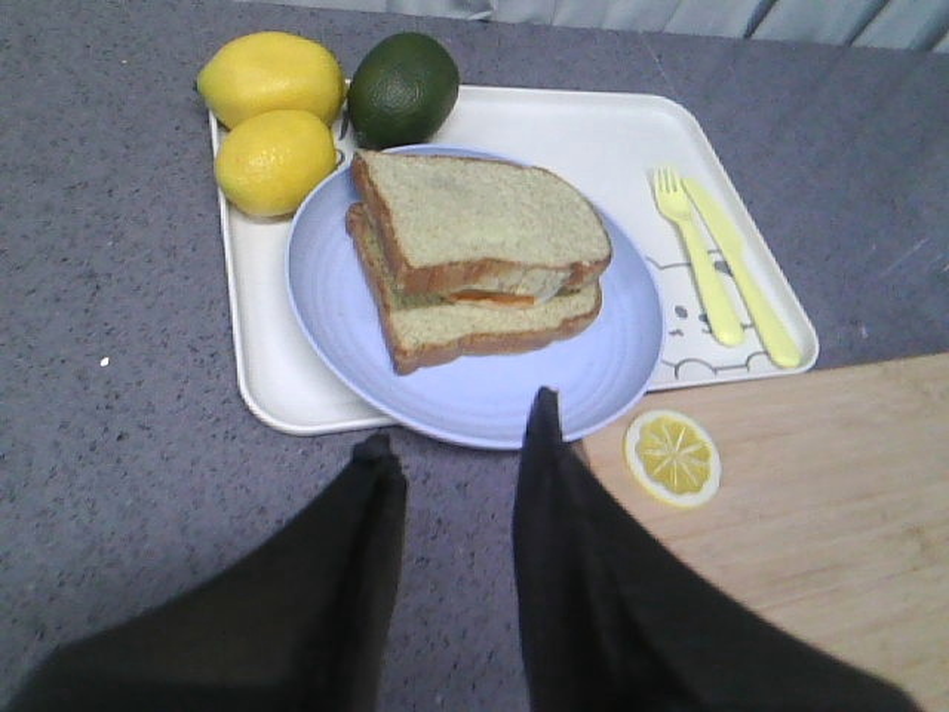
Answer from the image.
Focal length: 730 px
Q1. Up or down: where is the bread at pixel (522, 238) in the image relative to the plate at pixel (469, 401)?
[A] up
[B] down
A1. [A] up

Q2. Down or up in the picture: which way must the sandwich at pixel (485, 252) go to end up at the plate at pixel (469, 401)?
[A] up
[B] down
A2. [B] down

Q3. Is the sandwich too wide for a 350 millimetres grip?
[A] No
[B] Yes
A3. [A] No

